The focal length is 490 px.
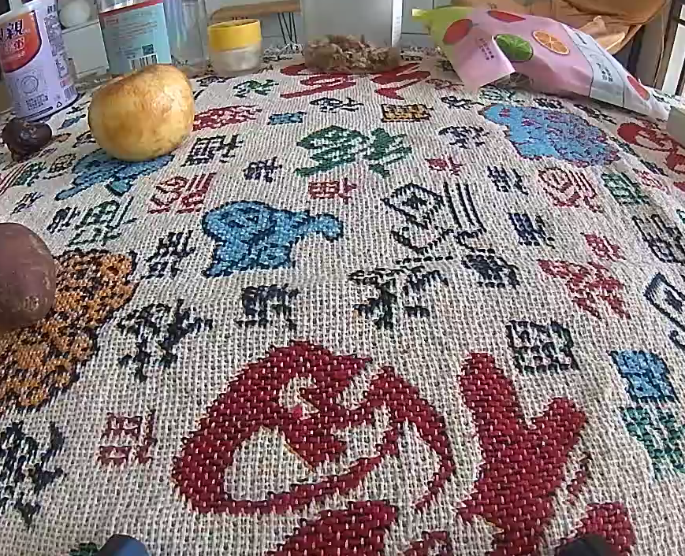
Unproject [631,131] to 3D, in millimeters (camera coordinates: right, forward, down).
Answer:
(214, 315, -126)

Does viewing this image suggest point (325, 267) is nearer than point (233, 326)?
No

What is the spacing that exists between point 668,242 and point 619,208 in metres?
0.031

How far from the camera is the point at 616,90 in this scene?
339mm

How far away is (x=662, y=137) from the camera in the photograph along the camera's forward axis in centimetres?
31.7

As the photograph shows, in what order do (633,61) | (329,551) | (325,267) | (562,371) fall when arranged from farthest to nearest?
1. (633,61)
2. (325,267)
3. (562,371)
4. (329,551)

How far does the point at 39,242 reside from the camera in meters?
0.161

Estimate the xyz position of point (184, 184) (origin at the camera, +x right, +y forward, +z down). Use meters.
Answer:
(-0.080, 0.238, -0.051)

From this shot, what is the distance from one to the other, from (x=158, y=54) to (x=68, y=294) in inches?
11.30

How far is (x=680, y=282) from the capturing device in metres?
0.177

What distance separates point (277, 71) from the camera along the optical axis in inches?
15.50

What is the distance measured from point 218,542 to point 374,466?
44 mm

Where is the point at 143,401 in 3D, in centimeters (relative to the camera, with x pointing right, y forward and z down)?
(-6.1, 13.5, 3.5)

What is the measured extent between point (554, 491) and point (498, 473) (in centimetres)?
1.6

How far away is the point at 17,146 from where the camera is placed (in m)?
0.302

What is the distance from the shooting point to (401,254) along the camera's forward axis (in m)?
0.185

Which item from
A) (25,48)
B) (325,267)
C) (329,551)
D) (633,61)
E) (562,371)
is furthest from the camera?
(633,61)

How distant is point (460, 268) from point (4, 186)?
0.990ft

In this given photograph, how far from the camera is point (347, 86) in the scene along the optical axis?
352mm

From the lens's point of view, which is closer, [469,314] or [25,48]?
[469,314]

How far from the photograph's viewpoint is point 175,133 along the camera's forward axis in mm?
260

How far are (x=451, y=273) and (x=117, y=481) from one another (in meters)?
0.131

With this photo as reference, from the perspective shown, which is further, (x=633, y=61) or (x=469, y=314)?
(x=633, y=61)
